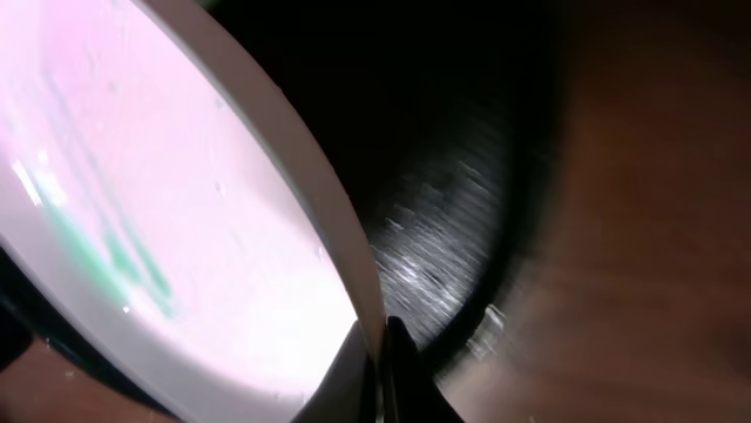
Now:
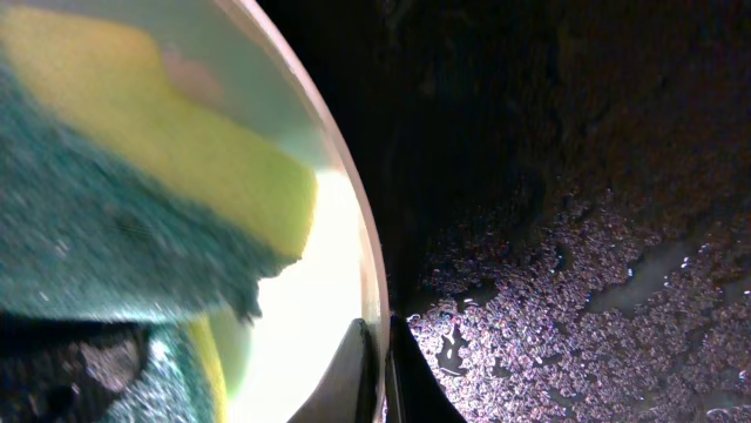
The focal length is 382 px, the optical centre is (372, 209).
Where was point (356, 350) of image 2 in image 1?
on the gripper
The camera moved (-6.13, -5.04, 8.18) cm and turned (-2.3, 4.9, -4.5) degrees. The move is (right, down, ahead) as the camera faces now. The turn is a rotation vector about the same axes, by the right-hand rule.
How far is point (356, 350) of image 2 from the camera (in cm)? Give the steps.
Match in image 1: it moves with the camera, so can't triangulate
Estimated depth ≈ 7.4 cm
